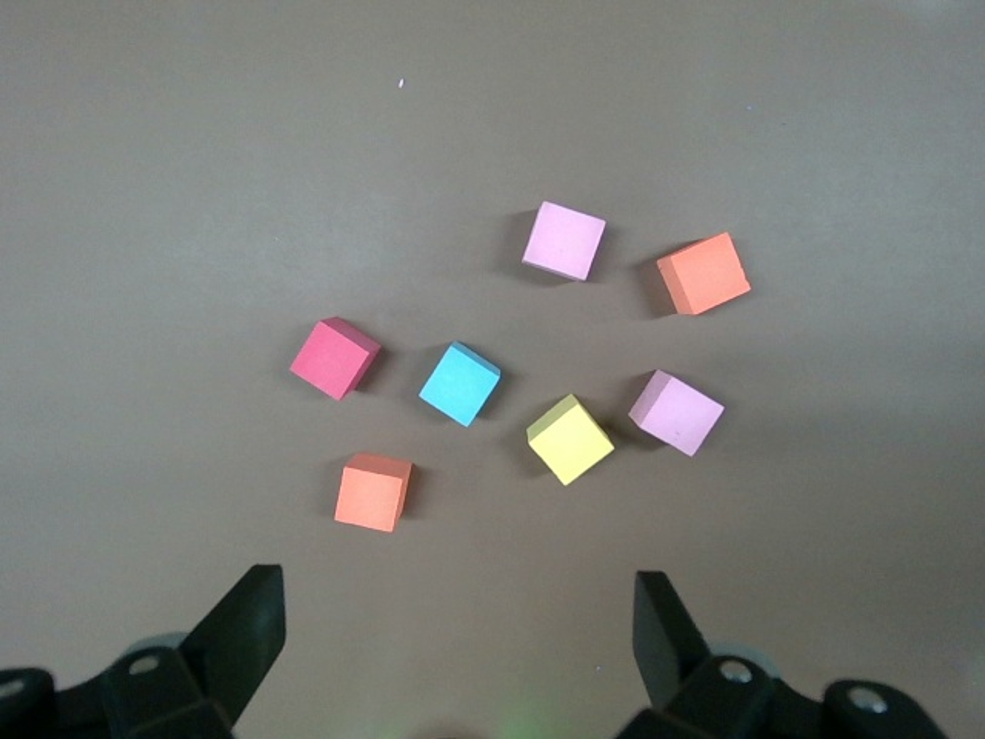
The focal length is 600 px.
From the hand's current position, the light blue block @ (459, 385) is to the left.
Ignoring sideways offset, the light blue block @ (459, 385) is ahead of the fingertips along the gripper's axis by 43.5 cm.
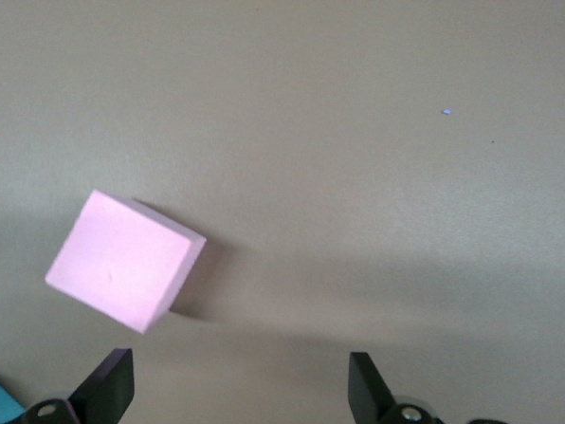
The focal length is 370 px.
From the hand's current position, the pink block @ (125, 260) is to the left.
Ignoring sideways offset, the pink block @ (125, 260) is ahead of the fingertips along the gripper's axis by 4.5 cm.
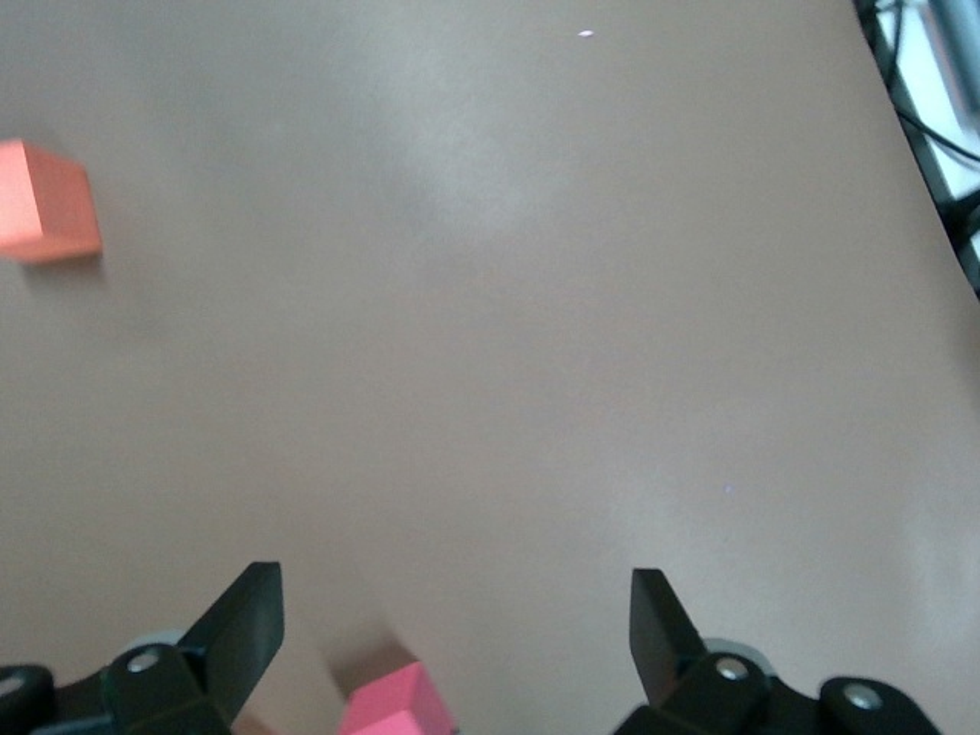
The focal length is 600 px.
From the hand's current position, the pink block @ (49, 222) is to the left.
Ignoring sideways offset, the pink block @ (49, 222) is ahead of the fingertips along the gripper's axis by 25.4 cm.
